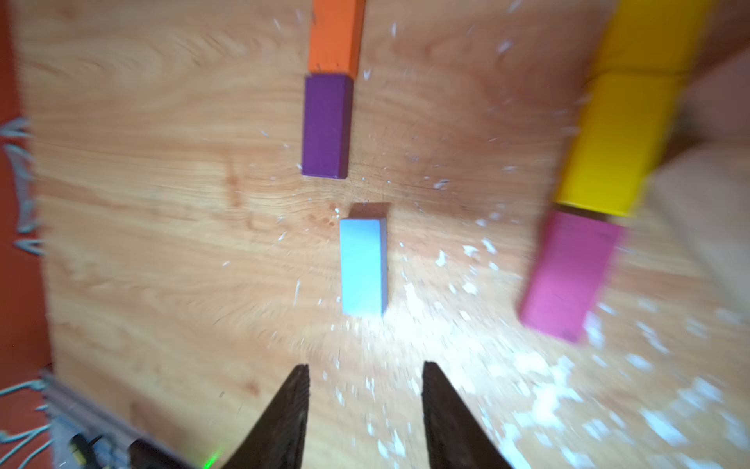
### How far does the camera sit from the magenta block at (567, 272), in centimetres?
13.4

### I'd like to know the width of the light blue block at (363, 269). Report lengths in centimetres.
3.0

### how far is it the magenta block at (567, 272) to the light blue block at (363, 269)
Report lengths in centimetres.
11.2

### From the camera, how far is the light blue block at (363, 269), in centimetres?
17.2

